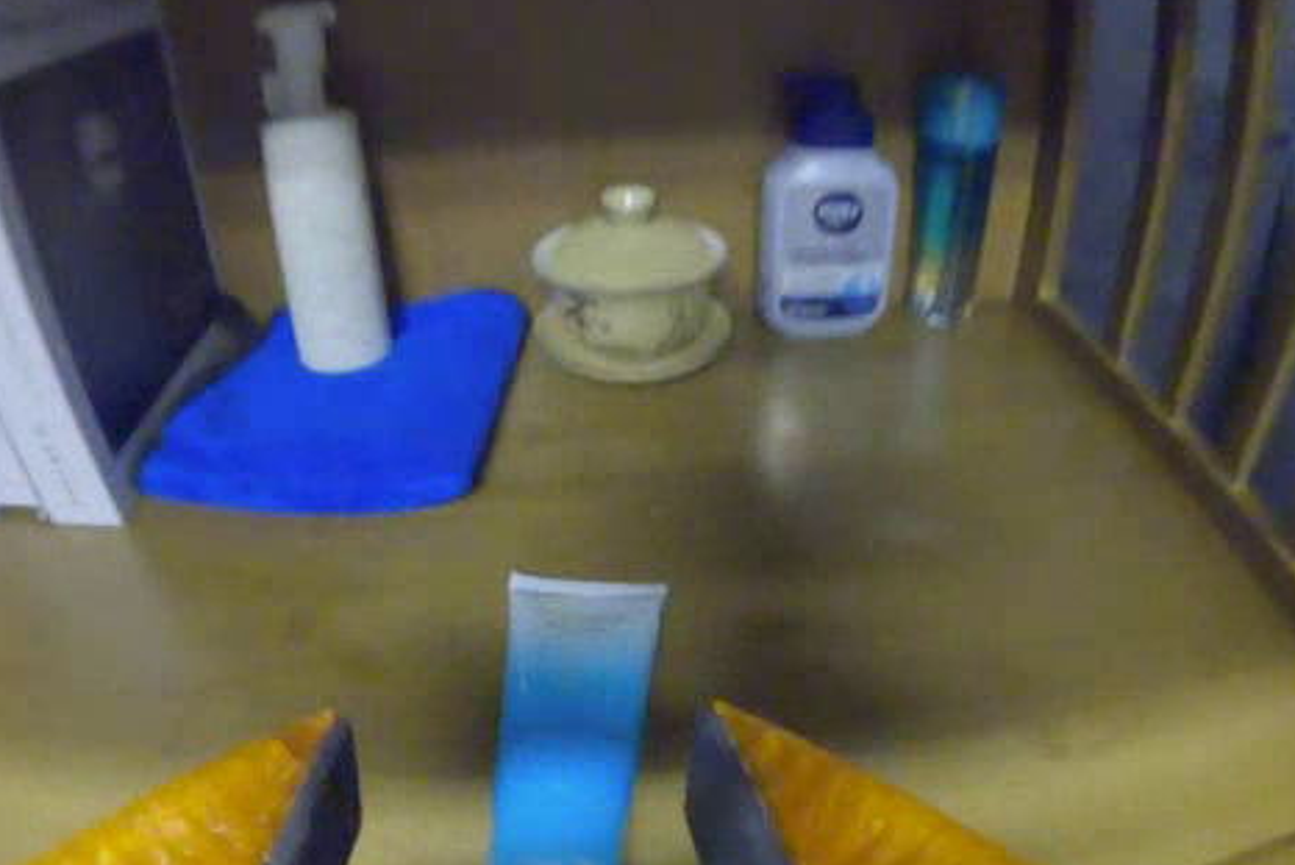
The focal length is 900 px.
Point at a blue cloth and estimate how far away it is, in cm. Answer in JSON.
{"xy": [287, 440], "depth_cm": 35.0}
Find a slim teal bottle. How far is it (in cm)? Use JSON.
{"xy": [954, 129], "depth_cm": 36.1}
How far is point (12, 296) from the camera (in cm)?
27.0
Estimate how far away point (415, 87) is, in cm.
38.8
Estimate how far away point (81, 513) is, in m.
0.33
